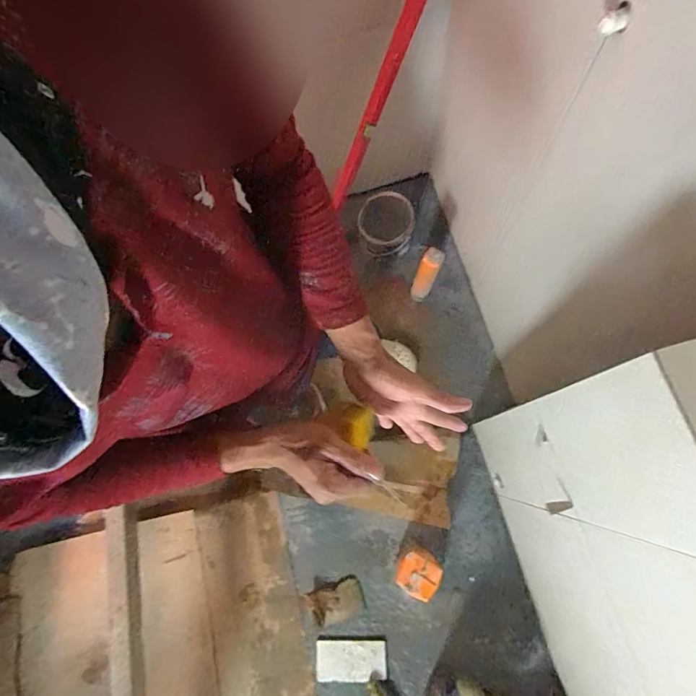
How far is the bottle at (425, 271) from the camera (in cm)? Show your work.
Edge pixels: (437, 248), (415, 301)
Actual span ≈ 17.3 cm
Apparent span = √((437 - 415)² + (301 - 248)²) = 57 px
Focal length ≈ 430 px
Depth = focal length · actual span / apparent span = 430 · 17.3 / 57 = 130.5 cm
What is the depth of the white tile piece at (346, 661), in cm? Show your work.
Edge pixels: (315, 661), (386, 661)
Actual span ≈ 19.4 cm
Apparent span = 386 - 315 = 71 px
Depth = focal length · actual span / apparent span = 430 · 19.4 / 71 = 117.5 cm
